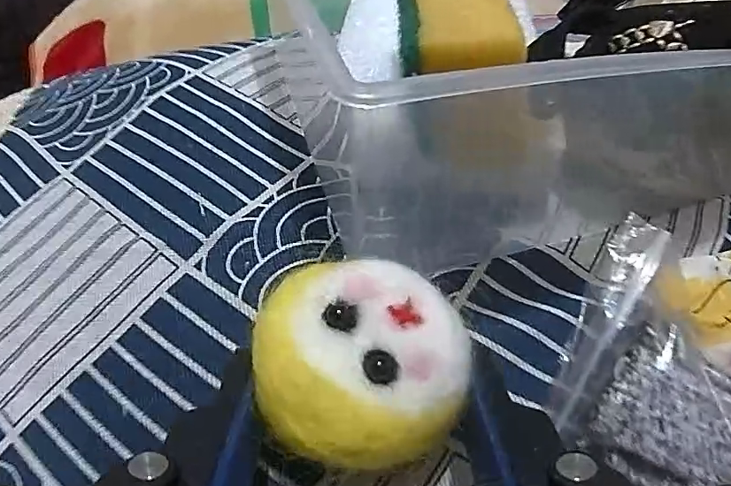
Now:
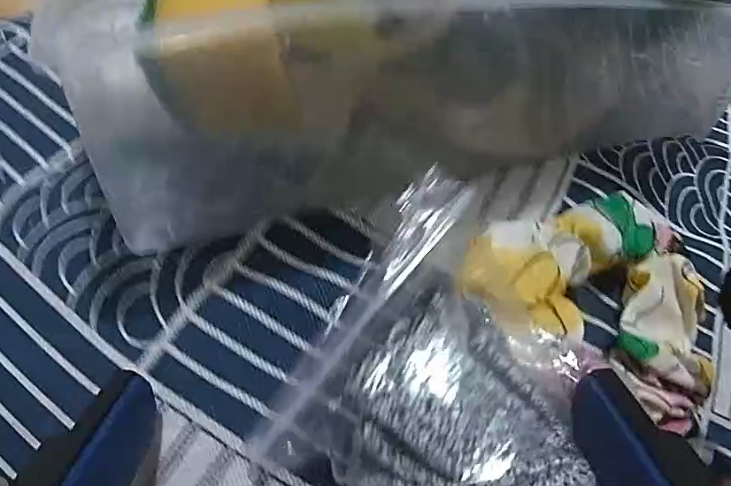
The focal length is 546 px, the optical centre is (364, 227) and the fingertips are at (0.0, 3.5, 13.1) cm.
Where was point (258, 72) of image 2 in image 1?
[505, 122]
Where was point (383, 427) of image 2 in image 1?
[626, 452]
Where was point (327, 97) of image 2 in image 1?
[545, 145]
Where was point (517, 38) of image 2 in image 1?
[697, 92]
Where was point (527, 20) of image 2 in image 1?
[707, 77]
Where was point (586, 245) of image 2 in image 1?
out of view
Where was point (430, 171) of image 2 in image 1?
[630, 216]
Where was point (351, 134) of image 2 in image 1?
[556, 179]
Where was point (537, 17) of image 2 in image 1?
[716, 73]
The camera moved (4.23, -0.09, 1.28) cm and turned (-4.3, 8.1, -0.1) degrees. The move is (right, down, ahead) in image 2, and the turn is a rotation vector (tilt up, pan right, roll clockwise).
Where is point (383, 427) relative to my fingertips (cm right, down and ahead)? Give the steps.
Match in image 1: (626, 452)
Lens distortion: too large to triangulate
Depth by eye ~ 10.0 cm
Right of the camera ~ 0.4 cm
Down from the camera ~ 3.9 cm
From the fingertips = (right, down, depth) - fingertips = (0.4, 3.9, 10.0) - (0.0, 3.5, 13.1) = (0.4, 0.4, -3.1) cm
Between the fingers? maybe
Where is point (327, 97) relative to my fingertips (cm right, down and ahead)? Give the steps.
Match in image 1: (545, 145)
Lens distortion: too large to triangulate
Depth by eye ~ 12.5 cm
Right of the camera = (x - centre x) * depth / focal length = (327 - 364) * 12.5 / 546 = -0.8 cm
Down from the camera = (y - centre y) * depth / focal length = (97 - 227) * 12.5 / 546 = -3.0 cm
From the fingertips = (right, down, depth) - fingertips = (-0.8, -3.0, 12.5) - (0.0, 3.5, 13.1) = (-0.8, -6.5, -0.6) cm
Between the fingers? no
